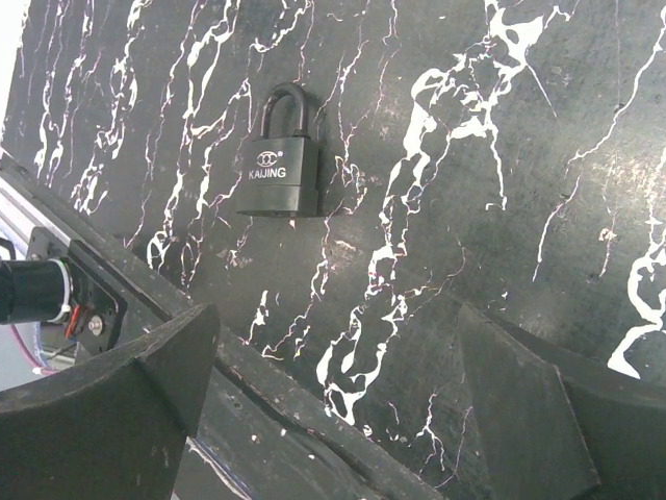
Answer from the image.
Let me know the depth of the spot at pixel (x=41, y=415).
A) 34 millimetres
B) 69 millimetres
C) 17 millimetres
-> B
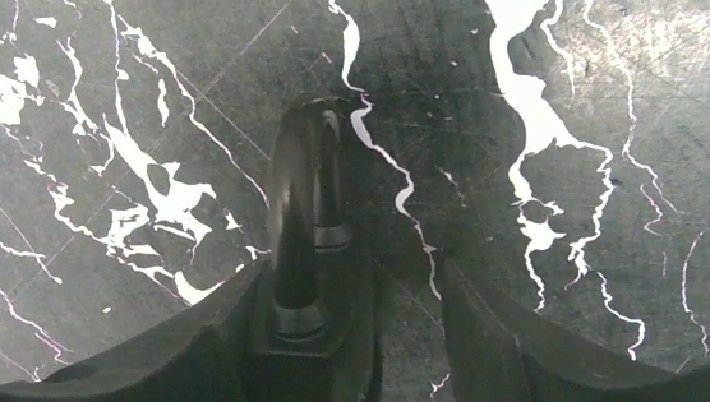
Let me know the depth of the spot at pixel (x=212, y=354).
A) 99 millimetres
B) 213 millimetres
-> A
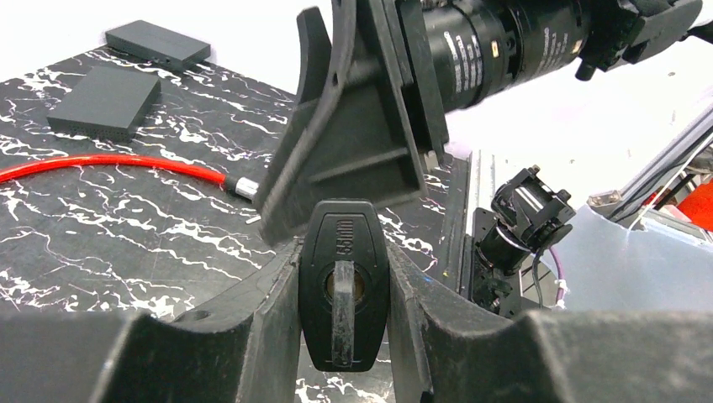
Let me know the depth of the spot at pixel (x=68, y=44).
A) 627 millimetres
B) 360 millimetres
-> A
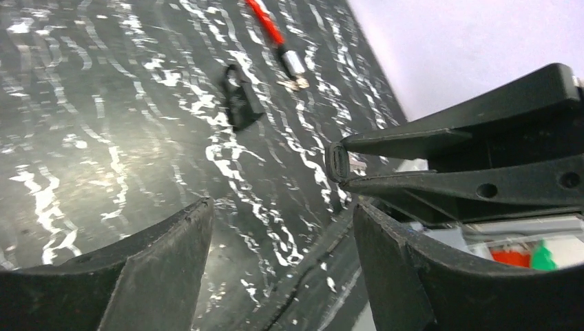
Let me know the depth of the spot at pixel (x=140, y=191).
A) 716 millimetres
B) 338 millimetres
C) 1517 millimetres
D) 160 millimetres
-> B
